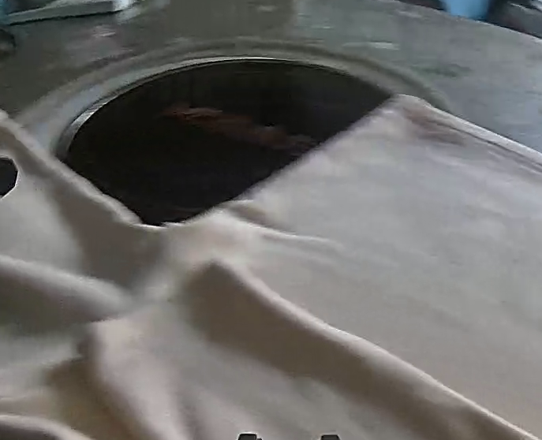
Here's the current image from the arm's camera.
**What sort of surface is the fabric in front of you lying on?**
A grey, slightly shiny tabletop

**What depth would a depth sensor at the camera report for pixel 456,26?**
56.0 centimeters

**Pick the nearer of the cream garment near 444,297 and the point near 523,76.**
The cream garment

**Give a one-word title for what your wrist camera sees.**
Fabric

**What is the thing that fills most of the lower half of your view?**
It is a rumpled piece of pale, cream-coloured cloth.

